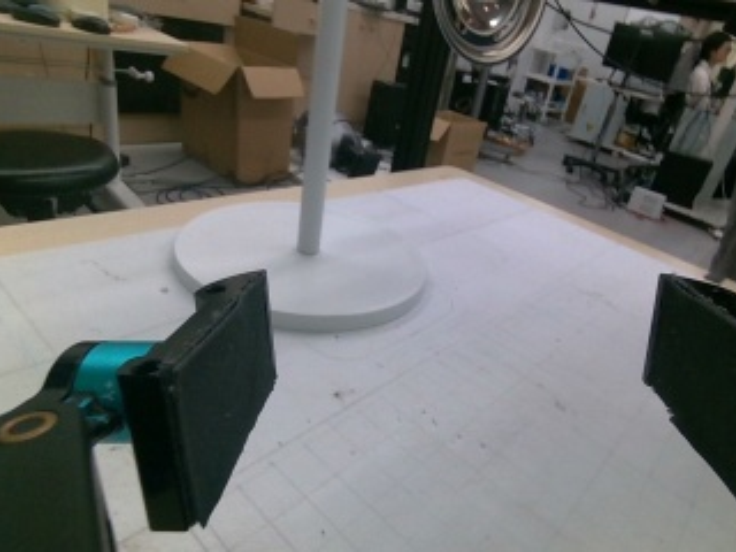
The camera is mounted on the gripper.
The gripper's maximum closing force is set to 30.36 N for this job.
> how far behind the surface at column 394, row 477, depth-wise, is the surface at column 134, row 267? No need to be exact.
About 14 cm.
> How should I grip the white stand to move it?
Grip it by its upright pole and keep it vertical so that it doesn't tip.
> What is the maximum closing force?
The maximum closing force is 30.36 N.
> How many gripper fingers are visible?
Two fingers
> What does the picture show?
A robot gripper's two black fingers over a white-covered table with a round-based white stand, in a cluttered lab with cardboard boxes and a black stool.
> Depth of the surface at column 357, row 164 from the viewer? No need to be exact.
265 cm from the camera.
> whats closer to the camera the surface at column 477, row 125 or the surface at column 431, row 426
Closer: the surface at column 431, row 426
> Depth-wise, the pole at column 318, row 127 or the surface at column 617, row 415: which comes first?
The surface at column 617, row 415, it seems.
